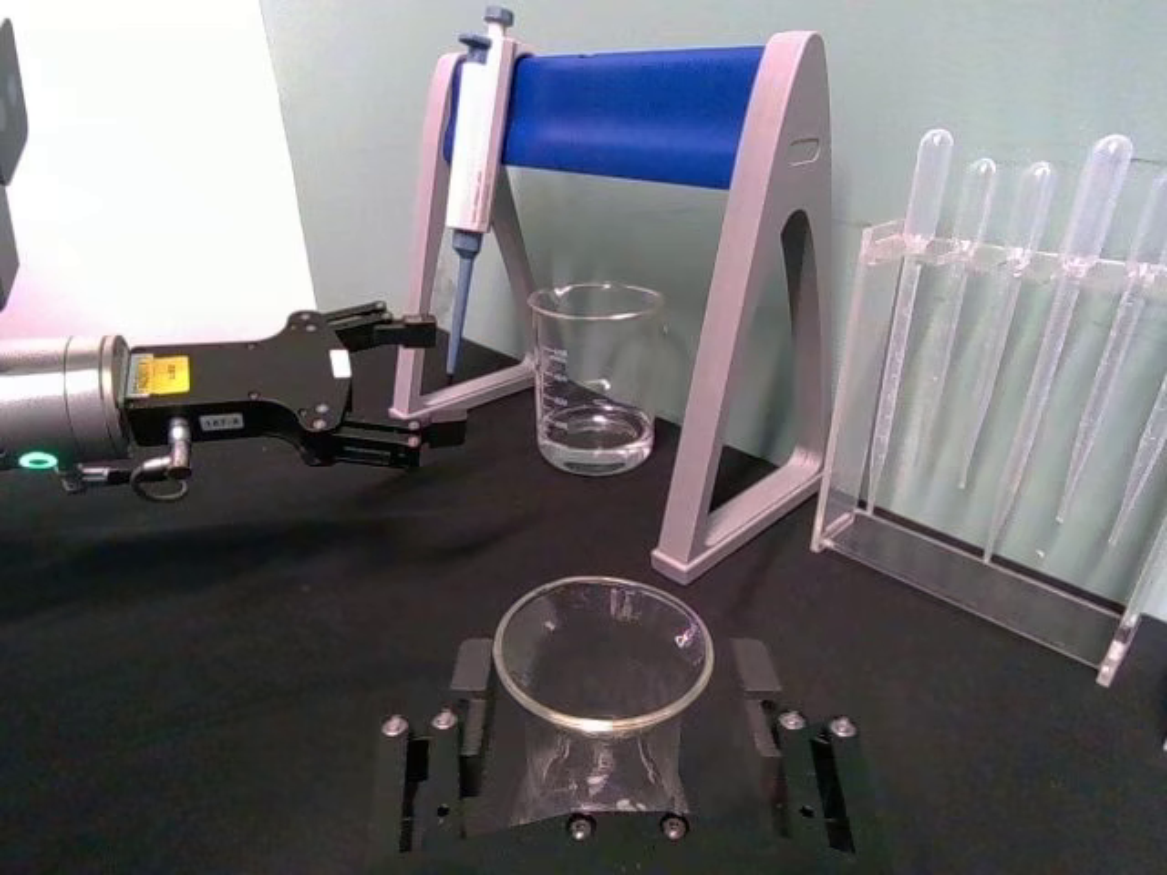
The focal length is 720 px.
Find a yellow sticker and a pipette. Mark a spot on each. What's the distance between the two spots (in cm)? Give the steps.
Yellow sticker: at (155, 374), depth ~ 32.2 cm
Pipette: at (1104, 172), depth ~ 27.9 cm
Offset in the image plane ~ 40.4 cm
Depth offset = 32.2 - 27.9 = 4.3 cm
Straight-line distance = sqrt(offset in the image plane**2 + depth offset**2) = sqrt(40.4**2 + 4.3**2) = 40.6 cm
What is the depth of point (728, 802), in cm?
27.7
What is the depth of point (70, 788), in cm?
28.4
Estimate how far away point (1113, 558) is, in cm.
37.5
